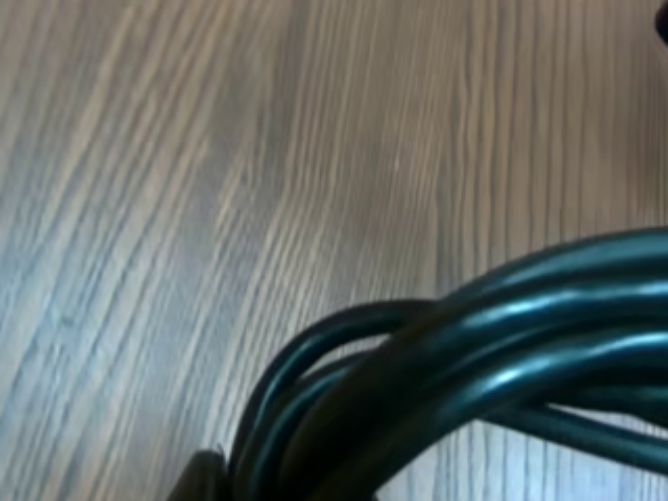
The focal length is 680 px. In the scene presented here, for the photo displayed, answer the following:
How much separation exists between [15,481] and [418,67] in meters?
0.257

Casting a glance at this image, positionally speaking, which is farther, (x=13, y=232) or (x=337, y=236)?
(x=337, y=236)

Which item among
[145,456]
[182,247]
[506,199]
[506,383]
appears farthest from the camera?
[506,199]

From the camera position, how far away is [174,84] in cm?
30.0

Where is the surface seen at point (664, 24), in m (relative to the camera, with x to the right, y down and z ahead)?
(0.063, -0.043, 0.133)

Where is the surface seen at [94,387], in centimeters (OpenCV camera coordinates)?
(-9.3, 5.3, 25.7)

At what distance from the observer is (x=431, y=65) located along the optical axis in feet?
1.125

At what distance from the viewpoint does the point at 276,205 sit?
0.299 m

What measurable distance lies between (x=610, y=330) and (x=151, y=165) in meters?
0.241

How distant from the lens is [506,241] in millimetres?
330

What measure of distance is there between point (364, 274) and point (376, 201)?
36mm

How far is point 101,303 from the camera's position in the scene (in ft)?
0.872

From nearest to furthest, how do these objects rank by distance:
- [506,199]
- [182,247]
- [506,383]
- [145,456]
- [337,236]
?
[506,383]
[145,456]
[182,247]
[337,236]
[506,199]

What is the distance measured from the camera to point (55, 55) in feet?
0.940

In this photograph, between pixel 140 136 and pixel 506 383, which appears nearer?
pixel 506 383

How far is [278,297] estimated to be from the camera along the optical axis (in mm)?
289

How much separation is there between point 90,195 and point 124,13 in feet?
0.290

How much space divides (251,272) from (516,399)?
0.218 meters

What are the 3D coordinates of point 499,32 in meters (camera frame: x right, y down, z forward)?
(0.086, -0.114, 0.362)

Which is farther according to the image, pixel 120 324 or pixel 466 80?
pixel 466 80

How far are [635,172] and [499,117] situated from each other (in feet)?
0.262

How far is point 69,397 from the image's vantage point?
253 mm

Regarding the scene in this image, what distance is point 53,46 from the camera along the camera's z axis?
28.7 centimetres
